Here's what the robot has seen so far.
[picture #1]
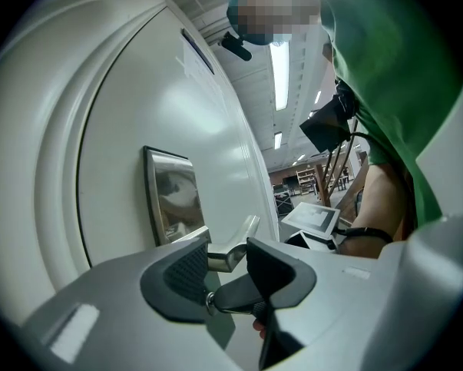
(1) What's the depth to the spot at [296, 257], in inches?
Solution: ~2.1 inches
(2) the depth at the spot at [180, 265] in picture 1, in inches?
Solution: ~2.4 inches
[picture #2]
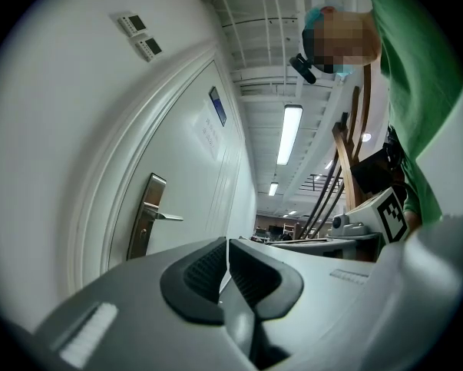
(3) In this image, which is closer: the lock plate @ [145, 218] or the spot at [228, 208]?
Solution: The lock plate @ [145, 218]
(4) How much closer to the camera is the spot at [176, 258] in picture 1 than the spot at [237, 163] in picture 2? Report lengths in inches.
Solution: 41.7 inches
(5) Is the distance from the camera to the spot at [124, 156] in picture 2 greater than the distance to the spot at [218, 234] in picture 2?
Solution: No
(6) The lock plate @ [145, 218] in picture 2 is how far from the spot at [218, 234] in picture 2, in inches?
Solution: ~26.2 inches
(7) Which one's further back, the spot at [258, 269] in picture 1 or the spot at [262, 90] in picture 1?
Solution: The spot at [262, 90] in picture 1
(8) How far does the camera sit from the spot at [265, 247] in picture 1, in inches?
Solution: ~2.7 inches
